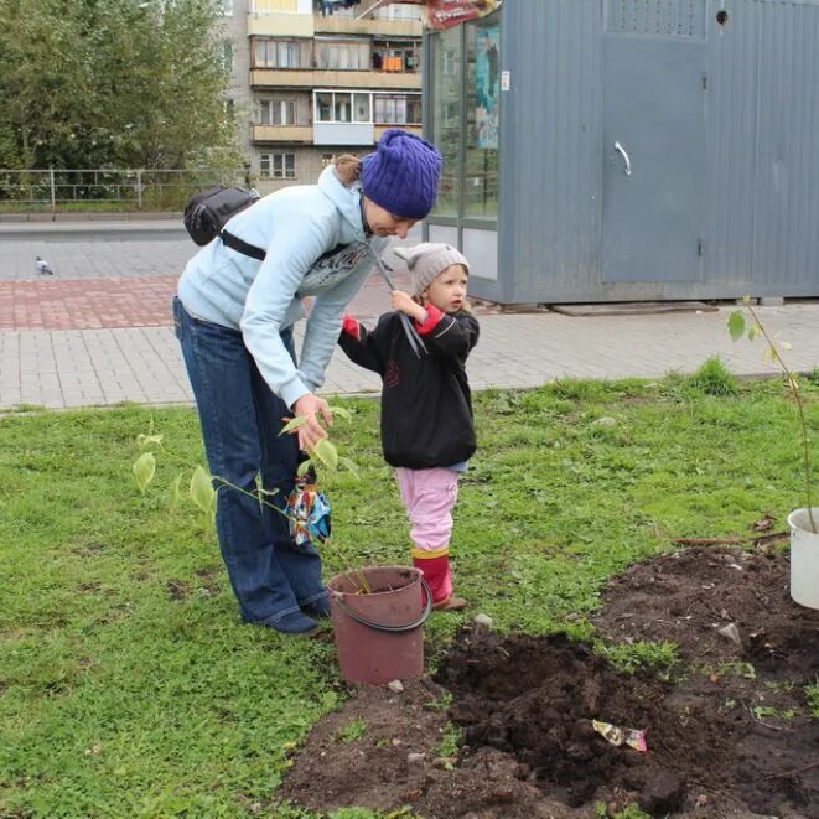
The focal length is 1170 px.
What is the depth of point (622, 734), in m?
3.205
